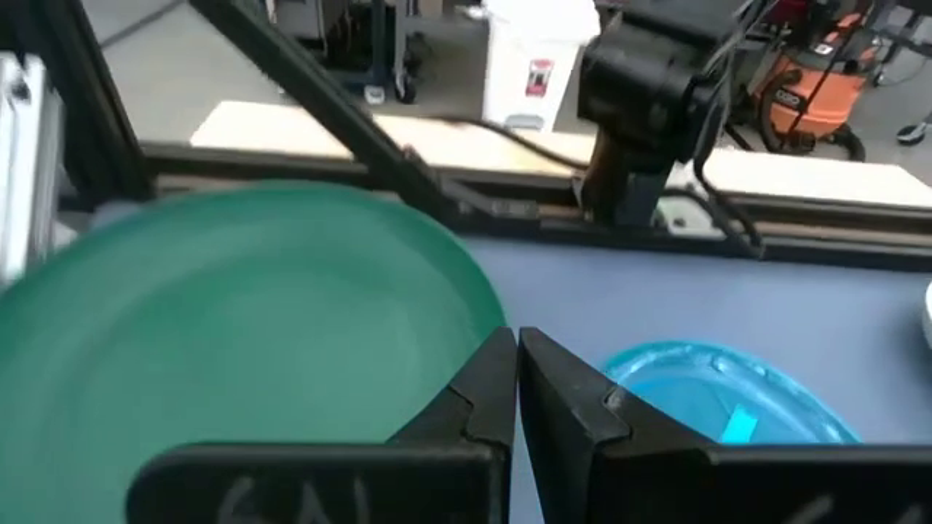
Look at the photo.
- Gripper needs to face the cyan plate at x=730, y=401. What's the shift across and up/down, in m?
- 0.136m right, 0.109m down
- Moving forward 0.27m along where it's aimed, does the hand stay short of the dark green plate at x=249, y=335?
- no
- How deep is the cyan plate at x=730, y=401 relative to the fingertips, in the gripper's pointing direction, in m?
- roughly 0.125m
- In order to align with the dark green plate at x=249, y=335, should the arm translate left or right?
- left
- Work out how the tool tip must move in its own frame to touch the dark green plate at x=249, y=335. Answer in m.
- 0.138m left, 0.078m down, 0.144m forward
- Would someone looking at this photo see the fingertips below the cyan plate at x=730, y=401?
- no
